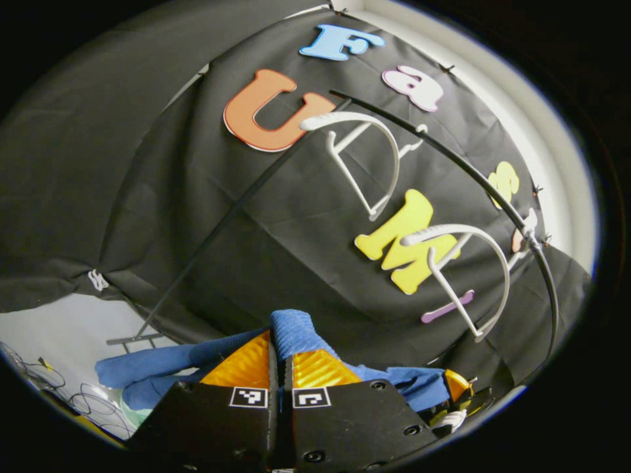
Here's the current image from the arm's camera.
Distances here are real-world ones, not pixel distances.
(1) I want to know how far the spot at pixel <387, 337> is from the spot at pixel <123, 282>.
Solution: Between the spot at pixel <387, 337> and the spot at pixel <123, 282>, the distance is 1235 mm.
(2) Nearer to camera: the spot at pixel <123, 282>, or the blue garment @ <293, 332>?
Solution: Of the two, the spot at pixel <123, 282> and the blue garment @ <293, 332>, the one nearest the camera is the blue garment @ <293, 332>.
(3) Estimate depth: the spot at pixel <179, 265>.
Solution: From where the picture was taken, the spot at pixel <179, 265> is about 681 mm away.
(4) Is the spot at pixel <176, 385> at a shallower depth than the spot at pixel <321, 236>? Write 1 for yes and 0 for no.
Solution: 1
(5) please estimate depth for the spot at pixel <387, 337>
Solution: From the lens, the spot at pixel <387, 337> is about 762 mm away.
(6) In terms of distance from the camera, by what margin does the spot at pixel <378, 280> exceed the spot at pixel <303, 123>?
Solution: The extra depth of the spot at pixel <378, 280> over the spot at pixel <303, 123> is 522 mm.
